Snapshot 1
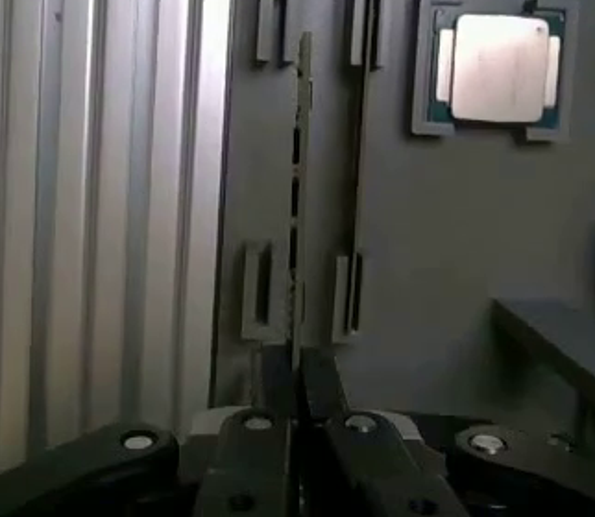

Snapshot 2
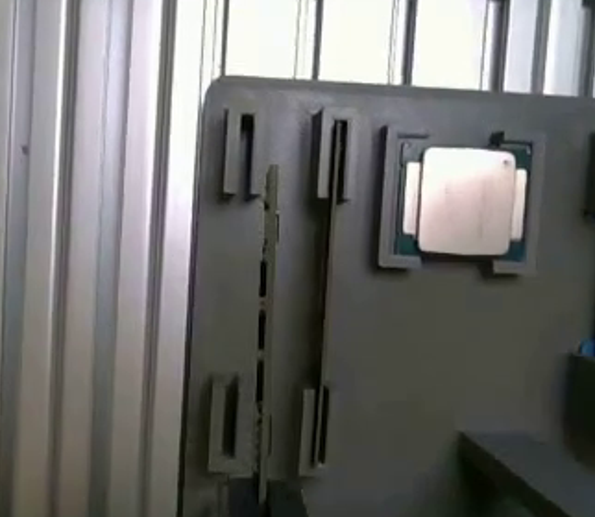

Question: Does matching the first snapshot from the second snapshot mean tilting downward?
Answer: Yes

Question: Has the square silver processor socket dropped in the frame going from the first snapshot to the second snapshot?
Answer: Yes

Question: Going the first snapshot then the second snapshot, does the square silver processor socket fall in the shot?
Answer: Yes

